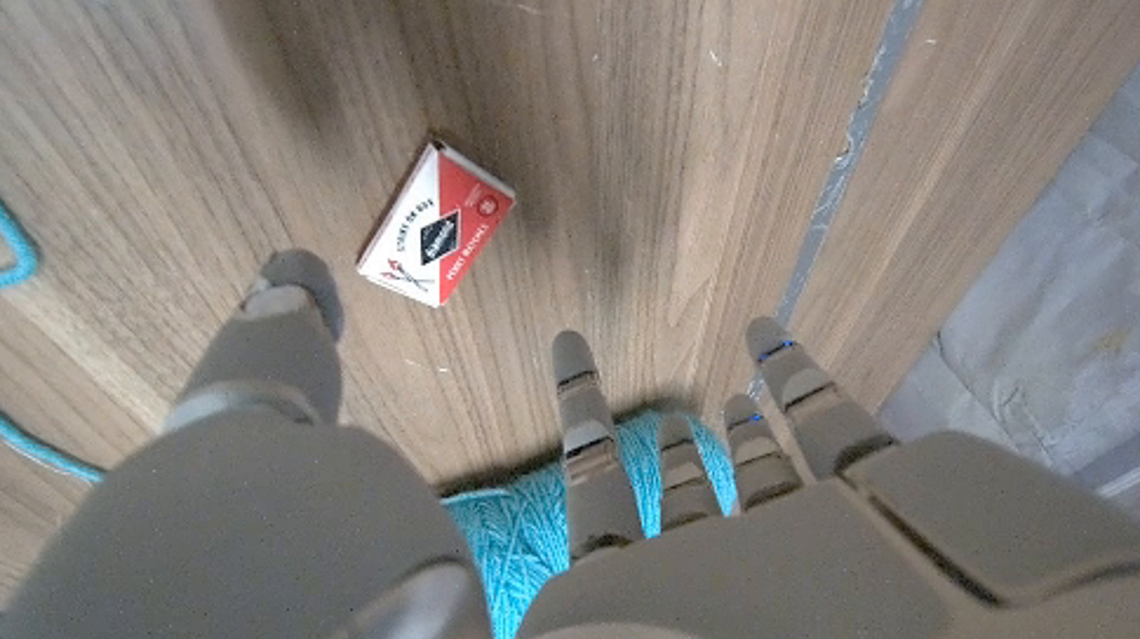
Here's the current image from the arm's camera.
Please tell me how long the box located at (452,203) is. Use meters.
0.054

